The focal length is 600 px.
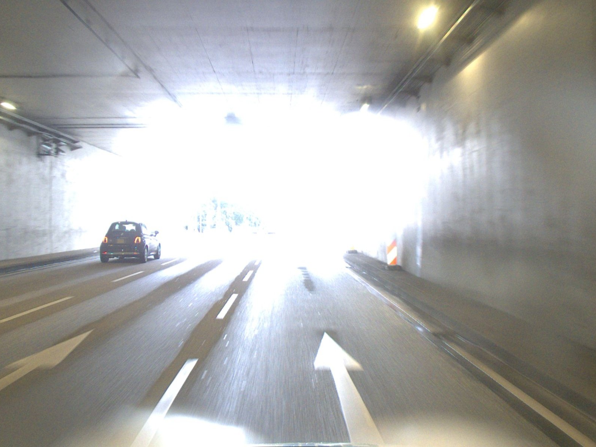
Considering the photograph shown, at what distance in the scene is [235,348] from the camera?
7.30 metres

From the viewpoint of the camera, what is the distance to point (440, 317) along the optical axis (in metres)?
9.38

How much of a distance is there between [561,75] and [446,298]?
4.32 meters

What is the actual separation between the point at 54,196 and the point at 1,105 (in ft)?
21.5

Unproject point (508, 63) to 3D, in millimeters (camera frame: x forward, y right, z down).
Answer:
(9093, 3185, -2305)

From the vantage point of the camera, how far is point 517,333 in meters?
7.28

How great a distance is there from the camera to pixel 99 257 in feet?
81.6

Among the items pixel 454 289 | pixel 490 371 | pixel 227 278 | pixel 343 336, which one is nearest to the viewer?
pixel 490 371

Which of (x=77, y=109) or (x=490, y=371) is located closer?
(x=490, y=371)

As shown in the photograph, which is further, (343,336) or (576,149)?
(343,336)

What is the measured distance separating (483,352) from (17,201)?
18.2 metres

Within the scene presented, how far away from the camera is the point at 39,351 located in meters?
7.26

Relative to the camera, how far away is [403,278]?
46.1ft

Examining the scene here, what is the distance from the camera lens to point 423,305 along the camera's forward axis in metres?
10.7

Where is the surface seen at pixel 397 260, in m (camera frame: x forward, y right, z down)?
(17.60, 2.91, 1.02)

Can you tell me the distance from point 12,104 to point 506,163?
15.3 meters

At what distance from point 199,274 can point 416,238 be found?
6117 millimetres

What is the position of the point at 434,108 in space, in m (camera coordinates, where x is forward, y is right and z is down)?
(13.60, 3.09, -2.49)

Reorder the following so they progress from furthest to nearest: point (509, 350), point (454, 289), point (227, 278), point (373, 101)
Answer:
point (373, 101) > point (227, 278) > point (454, 289) > point (509, 350)

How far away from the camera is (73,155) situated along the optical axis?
26565mm

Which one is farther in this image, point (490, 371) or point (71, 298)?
point (71, 298)

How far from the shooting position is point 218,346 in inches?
291

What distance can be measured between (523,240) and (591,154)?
2.19 m
